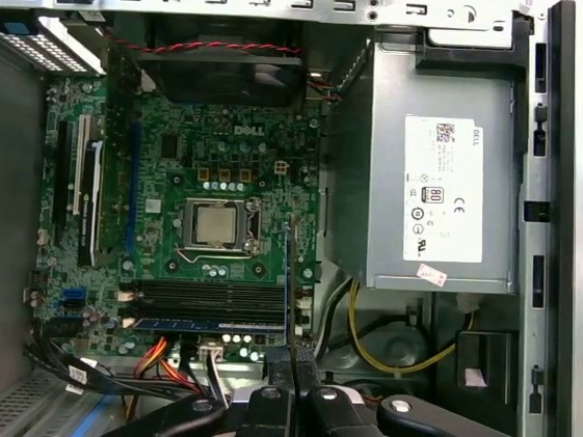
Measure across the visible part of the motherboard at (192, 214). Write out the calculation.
Actual span ≈ 24.2 cm
Edges: (41, 200), (316, 226)
Span in the image = √((316 - 41)² + (226 - 200)²) = 276 px
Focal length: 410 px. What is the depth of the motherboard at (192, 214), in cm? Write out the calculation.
Distance = focal length × actual span / span in the image = 410 × 24.2 / 276 = 35.9 cm
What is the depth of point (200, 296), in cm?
35.2
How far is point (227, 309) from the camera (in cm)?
35.0
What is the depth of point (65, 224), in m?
0.358
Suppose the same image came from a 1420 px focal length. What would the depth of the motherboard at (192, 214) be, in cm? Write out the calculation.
Distance = focal length × actual span / span in the image = 1420 × 24.2 / 276 = 124.5 cm
